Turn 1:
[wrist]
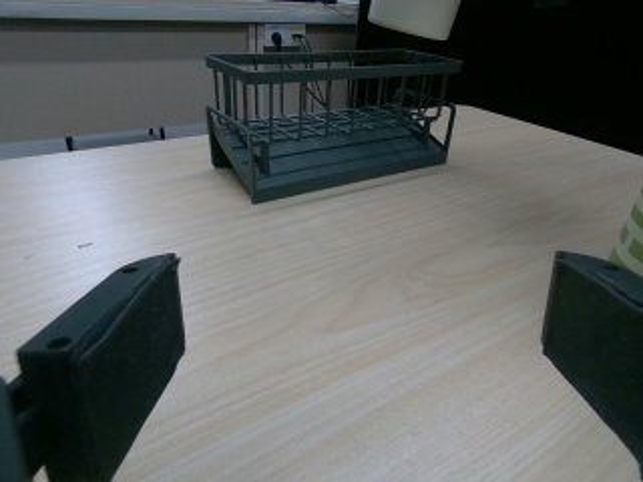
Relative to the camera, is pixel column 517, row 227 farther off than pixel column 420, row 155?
no
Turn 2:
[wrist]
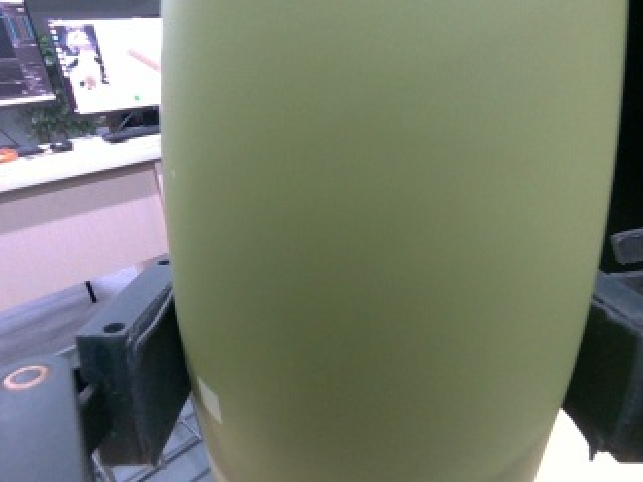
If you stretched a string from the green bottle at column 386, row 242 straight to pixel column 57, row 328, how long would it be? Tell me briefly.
2187 millimeters
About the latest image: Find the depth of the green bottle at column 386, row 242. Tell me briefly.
Maybe 49 millimeters.
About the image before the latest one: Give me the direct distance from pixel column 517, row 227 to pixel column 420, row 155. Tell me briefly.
~137 millimeters
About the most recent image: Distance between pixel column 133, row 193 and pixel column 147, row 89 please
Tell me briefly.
My estimate is 515 millimeters.
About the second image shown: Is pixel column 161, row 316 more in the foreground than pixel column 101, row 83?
yes
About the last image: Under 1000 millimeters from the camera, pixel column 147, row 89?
no
